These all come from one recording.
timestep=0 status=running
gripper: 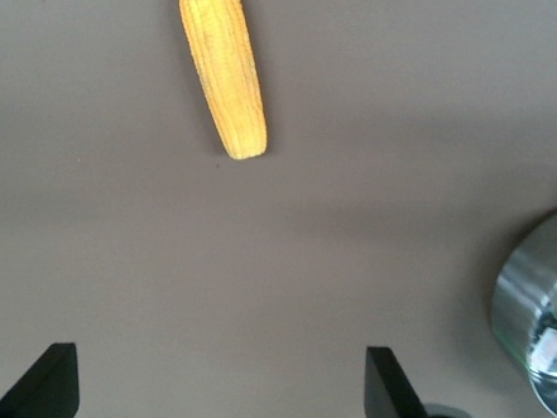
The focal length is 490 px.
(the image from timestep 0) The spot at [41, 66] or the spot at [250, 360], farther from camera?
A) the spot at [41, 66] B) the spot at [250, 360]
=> B) the spot at [250, 360]
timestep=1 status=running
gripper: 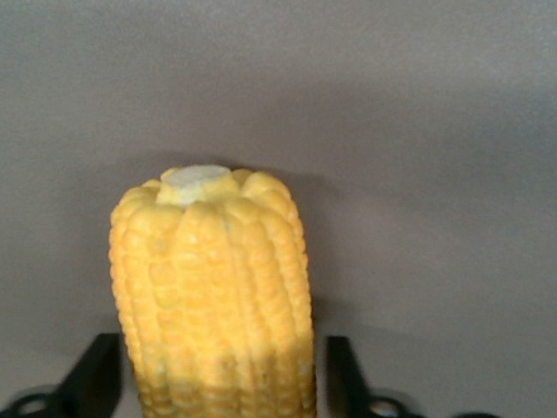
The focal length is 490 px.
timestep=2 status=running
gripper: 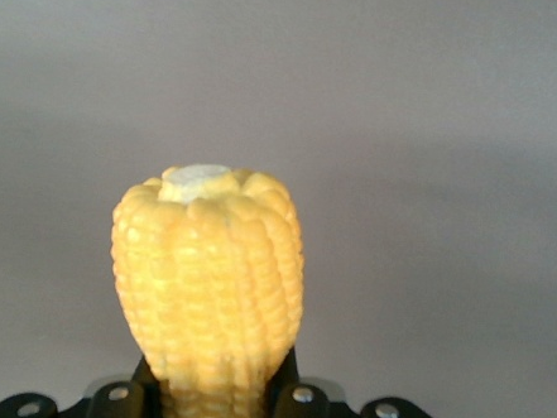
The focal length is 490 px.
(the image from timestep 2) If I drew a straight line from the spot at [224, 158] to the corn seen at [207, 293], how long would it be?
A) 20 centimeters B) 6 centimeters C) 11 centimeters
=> A) 20 centimeters
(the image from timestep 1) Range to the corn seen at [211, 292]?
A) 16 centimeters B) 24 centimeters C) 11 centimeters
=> C) 11 centimeters
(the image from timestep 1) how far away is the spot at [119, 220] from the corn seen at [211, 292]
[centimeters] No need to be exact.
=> 3 centimeters
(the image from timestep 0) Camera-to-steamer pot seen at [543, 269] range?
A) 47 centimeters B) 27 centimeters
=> A) 47 centimeters
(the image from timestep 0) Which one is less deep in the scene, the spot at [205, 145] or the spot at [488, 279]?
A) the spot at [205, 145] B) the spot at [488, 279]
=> A) the spot at [205, 145]
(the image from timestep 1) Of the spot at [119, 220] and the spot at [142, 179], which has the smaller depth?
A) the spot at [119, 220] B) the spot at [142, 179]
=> A) the spot at [119, 220]
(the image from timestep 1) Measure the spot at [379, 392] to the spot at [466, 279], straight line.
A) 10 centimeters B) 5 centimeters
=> B) 5 centimeters
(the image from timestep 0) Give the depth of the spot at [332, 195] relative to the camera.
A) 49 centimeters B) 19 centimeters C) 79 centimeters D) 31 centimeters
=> A) 49 centimeters
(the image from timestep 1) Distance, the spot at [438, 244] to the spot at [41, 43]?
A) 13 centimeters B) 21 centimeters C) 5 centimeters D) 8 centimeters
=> A) 13 centimeters
